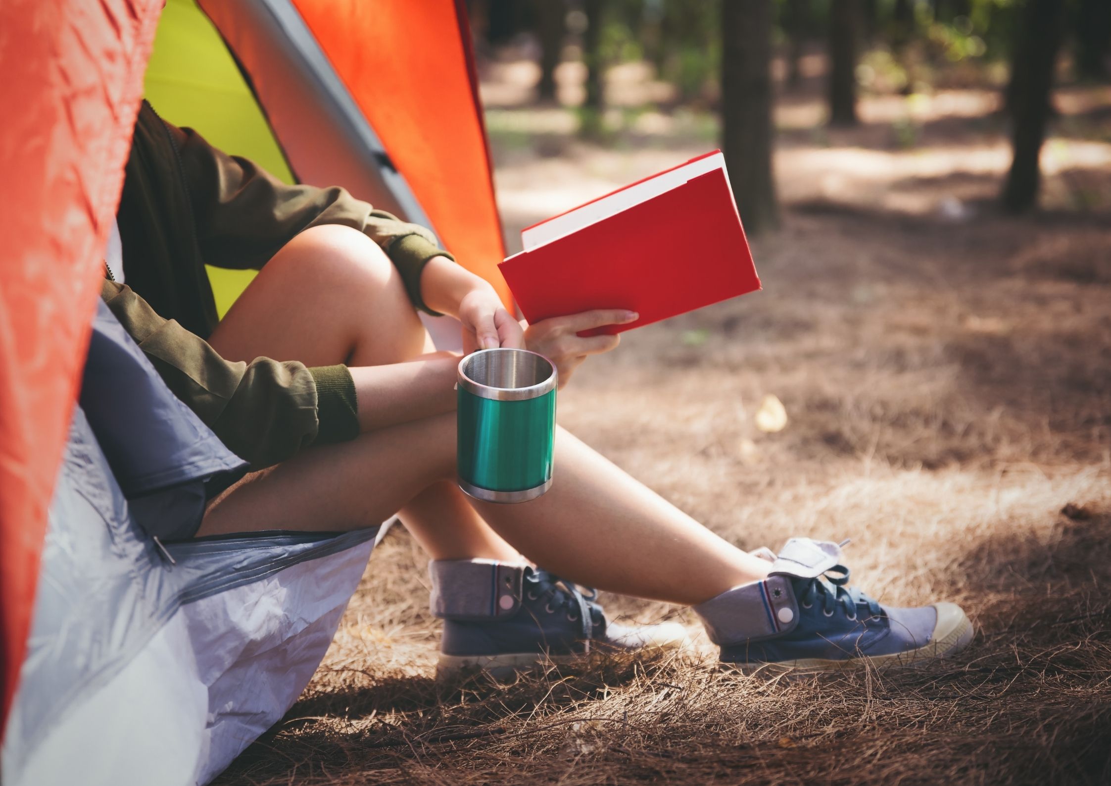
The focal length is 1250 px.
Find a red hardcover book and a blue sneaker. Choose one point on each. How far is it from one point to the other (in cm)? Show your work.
Red hardcover book: pixel (639, 250), depth ≈ 102.1 cm
Blue sneaker: pixel (823, 620), depth ≈ 111.6 cm
Gap across the image ≈ 36.3 cm
Depth gap = 111.6 - 102.1 = 9.5 cm
Distance = √(gap across the image² + depth gap²) = √(36.3² + 9.5²) = 37.5 cm
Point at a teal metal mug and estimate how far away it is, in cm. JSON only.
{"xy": [506, 425], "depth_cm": 93.3}
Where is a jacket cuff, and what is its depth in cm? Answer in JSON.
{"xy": [414, 264], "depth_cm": 114.7}
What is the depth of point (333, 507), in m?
1.027
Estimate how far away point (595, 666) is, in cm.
115.1
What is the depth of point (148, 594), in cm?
89.4
